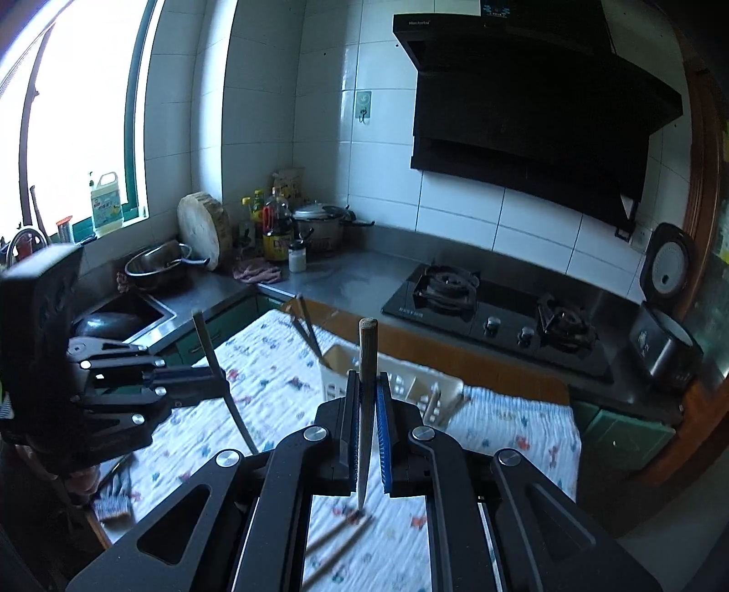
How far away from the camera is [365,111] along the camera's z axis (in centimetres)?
96.7

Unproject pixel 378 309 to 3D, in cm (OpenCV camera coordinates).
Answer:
(4.3, -0.2, 80.7)

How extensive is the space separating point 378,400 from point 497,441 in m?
0.438

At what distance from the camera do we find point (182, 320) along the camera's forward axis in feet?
2.285

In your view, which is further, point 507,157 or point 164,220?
point 164,220

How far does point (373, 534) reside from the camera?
0.282 m

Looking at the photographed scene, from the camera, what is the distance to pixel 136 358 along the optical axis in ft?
0.496

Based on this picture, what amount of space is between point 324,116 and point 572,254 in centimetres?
120.6

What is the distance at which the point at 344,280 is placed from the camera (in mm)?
950

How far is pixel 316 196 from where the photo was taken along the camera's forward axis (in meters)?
1.259

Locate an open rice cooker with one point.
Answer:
[665, 351]

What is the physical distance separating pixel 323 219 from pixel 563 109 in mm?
1002

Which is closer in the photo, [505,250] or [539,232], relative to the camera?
[539,232]

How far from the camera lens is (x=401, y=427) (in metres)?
0.088

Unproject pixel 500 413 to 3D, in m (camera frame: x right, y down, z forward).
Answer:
(0.266, 0.201, 0.473)

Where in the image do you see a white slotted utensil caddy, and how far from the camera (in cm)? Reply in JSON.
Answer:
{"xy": [410, 385], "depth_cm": 38.6}

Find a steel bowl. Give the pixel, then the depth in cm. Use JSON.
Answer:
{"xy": [157, 269], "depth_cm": 77.7}

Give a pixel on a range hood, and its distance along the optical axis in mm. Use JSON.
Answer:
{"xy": [533, 114], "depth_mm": 629}

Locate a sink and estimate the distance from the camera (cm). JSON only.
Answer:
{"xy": [123, 314], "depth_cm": 65.9}

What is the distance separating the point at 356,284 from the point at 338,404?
846mm

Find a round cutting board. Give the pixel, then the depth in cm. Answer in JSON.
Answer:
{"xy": [205, 232], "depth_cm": 84.7}

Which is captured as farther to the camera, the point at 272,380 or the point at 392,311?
the point at 392,311

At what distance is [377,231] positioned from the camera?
117.8cm
